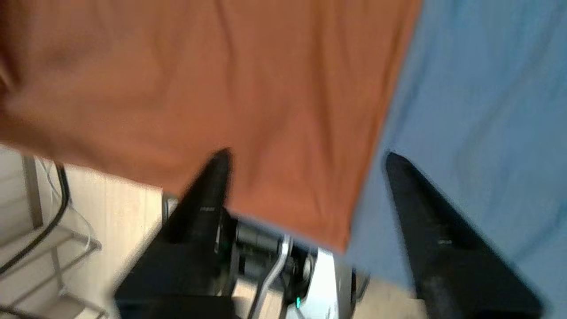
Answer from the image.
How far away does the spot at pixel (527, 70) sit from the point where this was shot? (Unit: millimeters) Around 181 millimeters.
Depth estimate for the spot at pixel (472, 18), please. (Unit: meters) Around 0.181 meters.
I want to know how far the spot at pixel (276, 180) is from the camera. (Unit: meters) Around 0.254 meters.
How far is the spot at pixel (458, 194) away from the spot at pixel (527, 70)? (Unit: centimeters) Around 9.6 centimeters.
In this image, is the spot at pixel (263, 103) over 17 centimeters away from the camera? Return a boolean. True
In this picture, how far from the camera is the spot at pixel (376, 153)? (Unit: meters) Around 0.229 meters.
